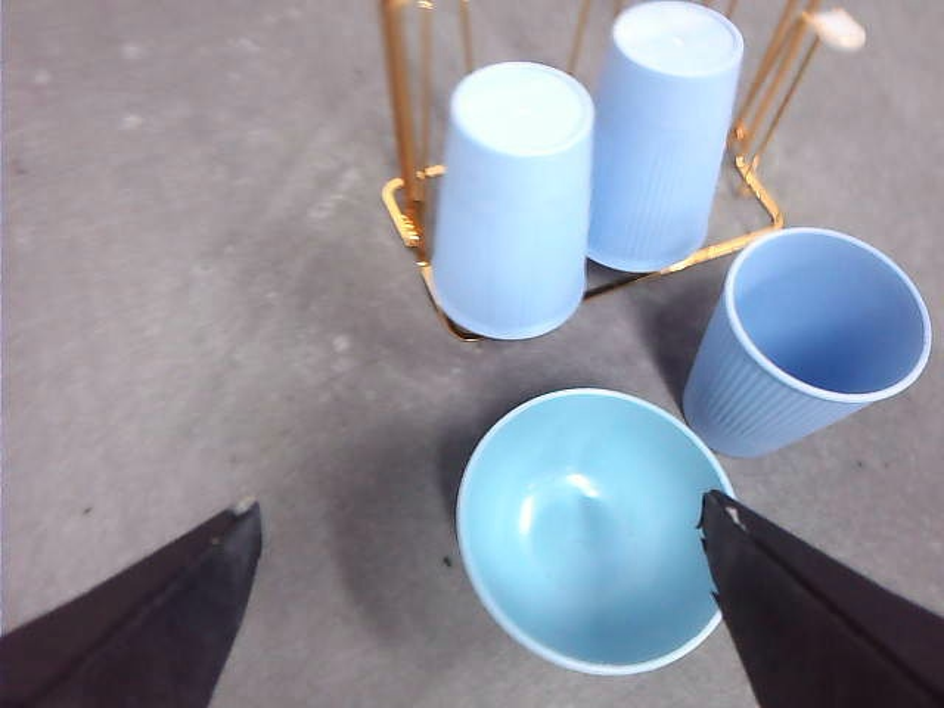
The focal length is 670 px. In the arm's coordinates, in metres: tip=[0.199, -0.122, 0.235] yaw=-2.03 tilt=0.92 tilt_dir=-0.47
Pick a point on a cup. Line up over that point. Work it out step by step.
Cup: pixel (817, 332)
Spot straight below the gripper: (481, 672)
Offset right in the image ~ 0.164 m
Offset up in the image ~ 0.142 m
Image right, in the arm's axes = (cos(yaw), sin(yaw)) = (cos(-2.03), sin(-2.03)) = (-0.443, -0.896)
Image up, in the arm's axes = (-sin(yaw), cos(yaw)) = (0.896, -0.443)
Move = offset right * image right + offset up * image up = 0.164 * (-0.443, -0.896) + 0.142 * (0.896, -0.443) = (0.055, -0.210) m
New position = tip + move = (0.199, -0.122) + (0.055, -0.210) = (0.254, -0.332) m
Length of the move = sqrt(0.055**2 + (-0.210)**2) = 0.217 m
Lined up before the move (within 0.02 m)? 0.217 >= 0.02, so no
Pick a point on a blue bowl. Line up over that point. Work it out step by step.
Blue bowl: pixel (584, 486)
Spot straight below the gripper: (481, 672)
Offset right in the image ~ 0.053 m
Offset up in the image ~ 0.083 m
Image right, in the arm's axes = (cos(yaw), sin(yaw)) = (cos(-2.03), sin(-2.03)) = (-0.443, -0.896)
Image up, in the arm's axes = (-sin(yaw), cos(yaw)) = (0.896, -0.443)
Move = offset right * image right + offset up * image up = 0.053 * (-0.443, -0.896) + 0.083 * (0.896, -0.443) = (0.051, -0.084) m
New position = tip + move = (0.199, -0.122) + (0.051, -0.084) = (0.250, -0.206) m
Length of the move = sqrt(0.051**2 + (-0.084)**2) = 0.098 m
Lined up before the move (within 0.02 m)? 0.098 >= 0.02, so no
